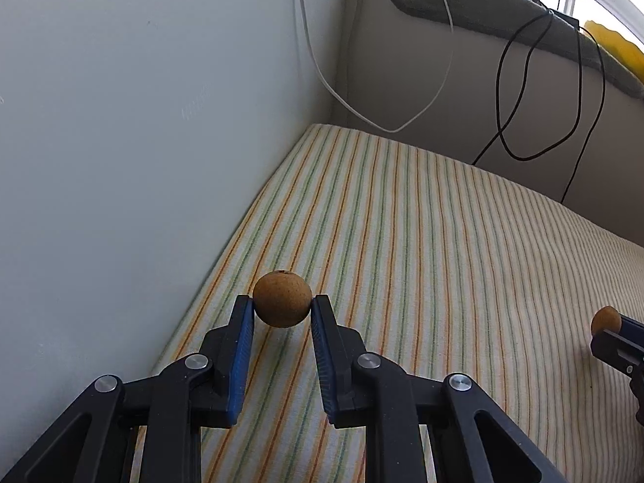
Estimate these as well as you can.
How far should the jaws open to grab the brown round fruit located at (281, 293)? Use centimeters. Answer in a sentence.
The estimated width of the brown round fruit located at (281, 293) is 2.3 cm.

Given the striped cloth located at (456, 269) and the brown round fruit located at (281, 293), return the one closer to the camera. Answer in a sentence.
Comparing how far the striped cloth located at (456, 269) and the brown round fruit located at (281, 293) are from the camera, the nearer is the brown round fruit.

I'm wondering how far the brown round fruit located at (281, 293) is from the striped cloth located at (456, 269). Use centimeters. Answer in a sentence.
A straight line from the striped cloth located at (456, 269) to the brown round fruit located at (281, 293) would be 11.9 cm long.

